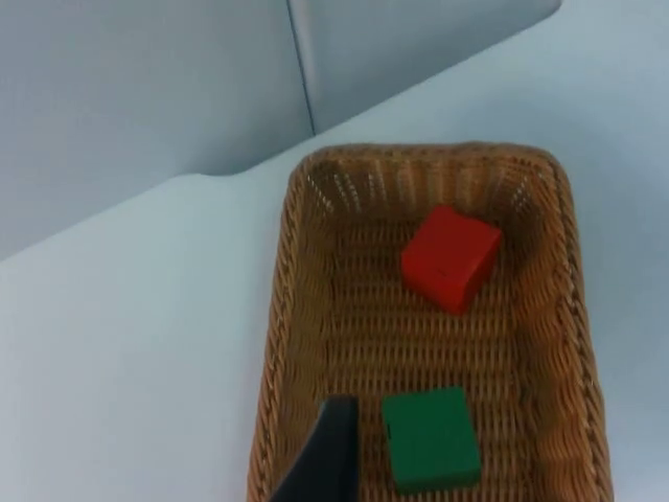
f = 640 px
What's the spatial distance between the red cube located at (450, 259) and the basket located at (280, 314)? My estimate is 11.6 cm.
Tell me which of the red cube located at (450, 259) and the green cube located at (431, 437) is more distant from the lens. Looks like the red cube.
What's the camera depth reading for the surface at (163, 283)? 50.4 cm from the camera.
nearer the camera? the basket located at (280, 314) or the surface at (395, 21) That would be the basket located at (280, 314).
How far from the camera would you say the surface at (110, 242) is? 52.9 cm or so.
